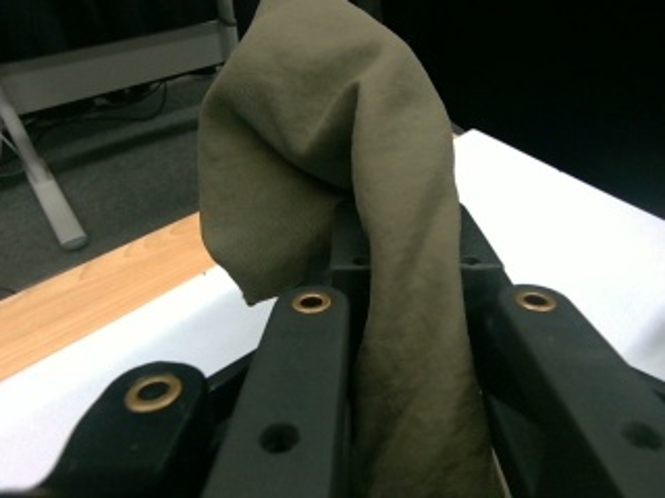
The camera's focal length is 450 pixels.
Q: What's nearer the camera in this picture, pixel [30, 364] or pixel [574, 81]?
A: pixel [30, 364]
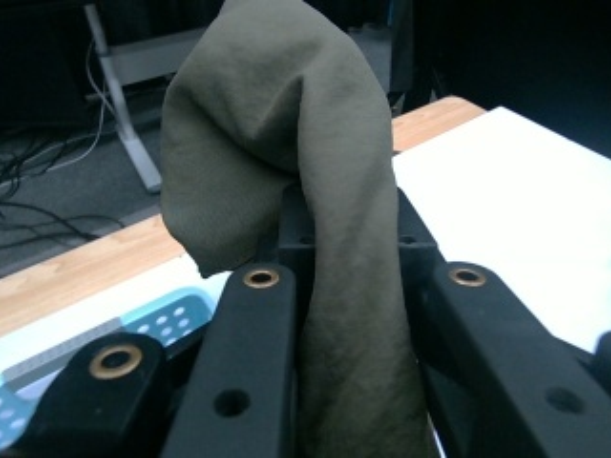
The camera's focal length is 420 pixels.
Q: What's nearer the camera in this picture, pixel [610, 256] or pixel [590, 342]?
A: pixel [590, 342]
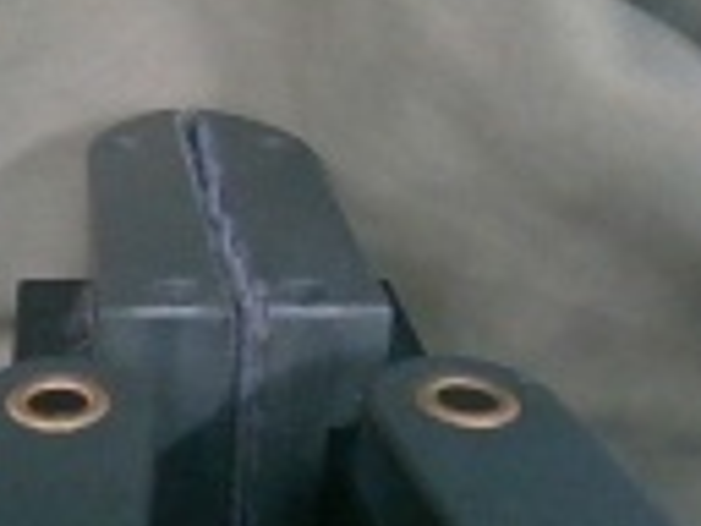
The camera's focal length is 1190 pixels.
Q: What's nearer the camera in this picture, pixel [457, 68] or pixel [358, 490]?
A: pixel [358, 490]
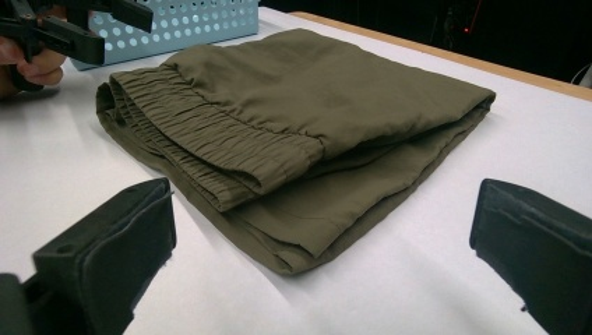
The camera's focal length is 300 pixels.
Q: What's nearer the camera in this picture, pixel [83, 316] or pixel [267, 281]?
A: pixel [83, 316]
